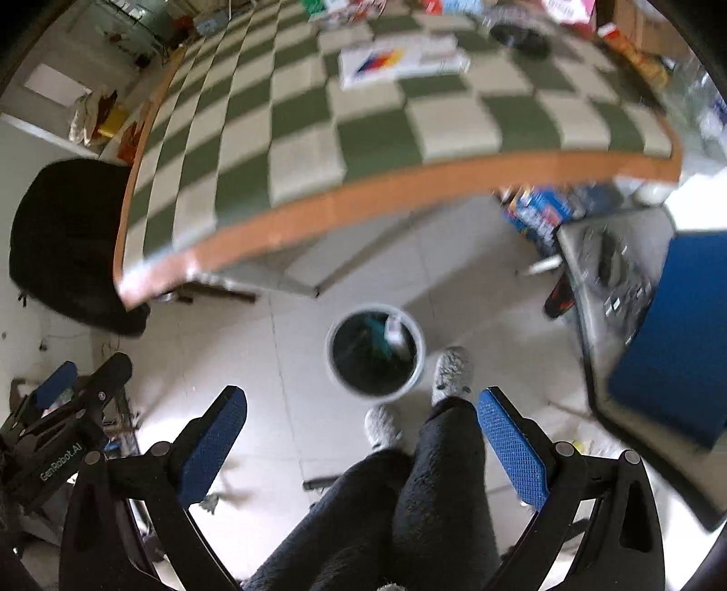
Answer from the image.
Query: How far does pixel 141,424 lie from the point of view of this shot? Roughly is fine. Tell me briefly.
Result: Approximately 1.20 meters.
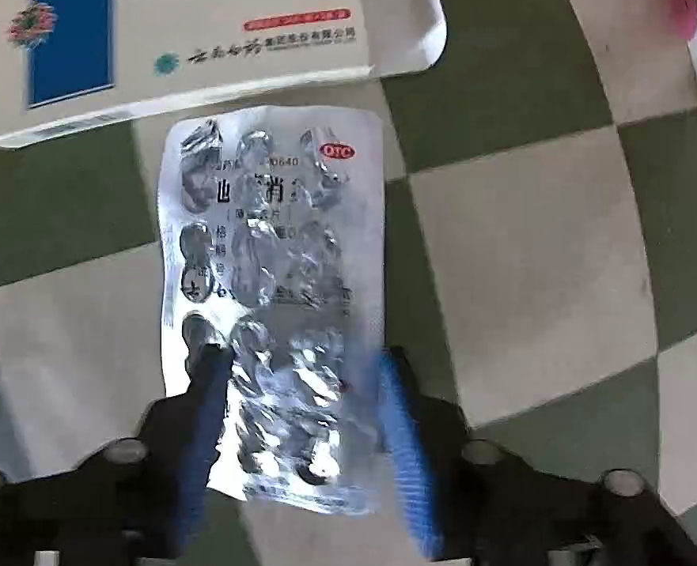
Query: How far does pixel 328,323 lie from the point of view of this shot? Roughly is fine. Tell me briefly.
Result: Approximately 0.13 meters.
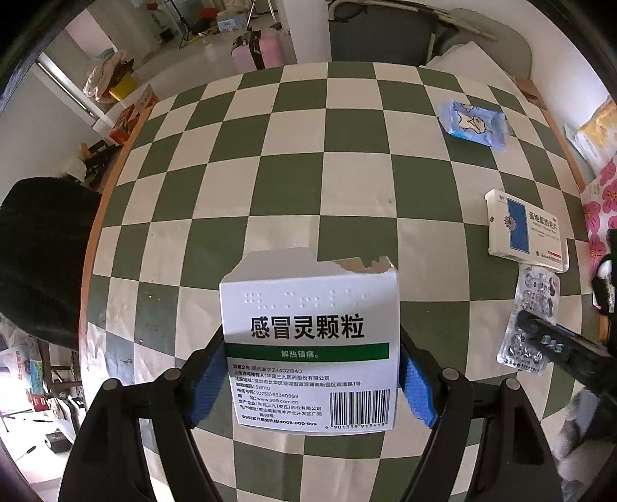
Query: How far does pixel 107,245 lie from the point of view of this shot? Roughly is fine. Tell me briefly.
Result: Approximately 0.26 meters.
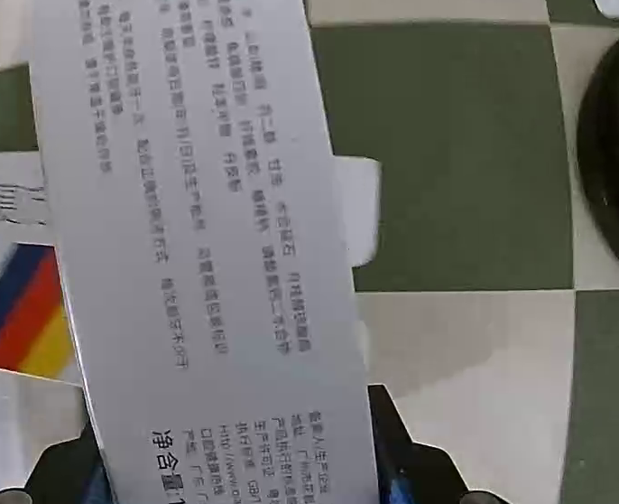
Query: How far does pixel 260,116 lie from the point of view of this shot? Roughly is fine. Tell me briefly.
Result: Approximately 0.09 meters.
